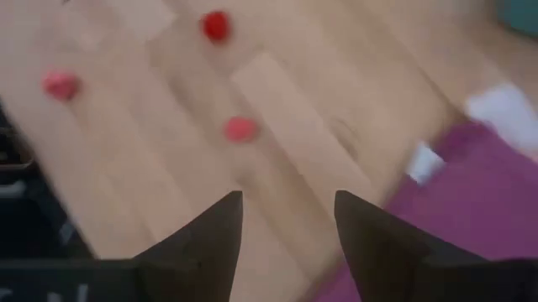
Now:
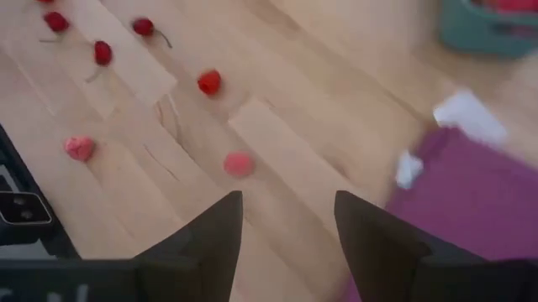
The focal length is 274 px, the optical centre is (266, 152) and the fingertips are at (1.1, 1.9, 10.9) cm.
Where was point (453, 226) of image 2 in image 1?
[458, 228]
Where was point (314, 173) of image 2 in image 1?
[321, 150]
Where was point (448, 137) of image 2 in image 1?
[476, 135]
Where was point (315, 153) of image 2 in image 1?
[325, 126]
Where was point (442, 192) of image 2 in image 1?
[455, 193]
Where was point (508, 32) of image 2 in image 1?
out of view
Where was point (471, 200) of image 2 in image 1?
[482, 206]
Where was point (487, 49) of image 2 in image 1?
out of view
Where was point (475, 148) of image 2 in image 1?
[502, 152]
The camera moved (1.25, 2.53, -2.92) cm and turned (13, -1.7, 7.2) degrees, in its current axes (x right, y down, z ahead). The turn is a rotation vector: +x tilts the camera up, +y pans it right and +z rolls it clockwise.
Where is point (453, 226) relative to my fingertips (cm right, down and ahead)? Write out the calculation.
In image 1: (458, 228)
Lens distortion: small
Without the rotation = (458, 228) rotated by (-13, 1.7, -7.2) degrees = (501, 274)
Disparity in x = 501 - 453 = 48 px
Pixels from centre = 501 - 266 = 235 px
Depth = (focal length * move right - pixels from centre * move ahead) / disparity = (274 * 1.25 - 235 * (-2.92)) / 48 = (342.5 - (-686.2)) / 48 = 1028.7 / 48 = 21.4 cm
Right of the camera ≈ 14.8 cm
Down from the camera ≈ 5.9 cm
Offset = (right, down, depth) - fingertips = (14.8, 5.9, 21.4) - (1.1, 1.9, 10.9) = (13.7, 4.0, 10.5) cm
Would the fingertips close on that exact spot? no
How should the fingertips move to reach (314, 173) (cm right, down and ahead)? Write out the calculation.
In image 1: (321, 150)
Lens distortion: small
Without the rotation = (321, 150) rotated by (-13, 1.7, -7.2) degrees = (334, 205)
Disparity in y = 205 - 173 = 32 px
Pixels from centre = 205 - 152 = 53 px
Depth = (focal length * move down - pixels from centre * move ahead) / disparity = (274 * 2.53 - 53 * (-2.92)) / 32 = (693.22 - (-154.76)) / 32 = 847.98 / 32 = 26.5 cm
Right of the camera = (x - centre x) * depth / focal length = (314 - 266) * 26.5 / 274 = 4.6 cm
Down from the camera = (y - centre y) * depth / focal length = (173 - 152) * 26.5 / 274 = 2.0 cm
Offset = (right, down, depth) - fingertips = (4.6, 2.0, 26.5) - (1.1, 1.9, 10.9) = (3.5, 0.1, 15.6) cm
Would the fingertips close on that exact spot? no
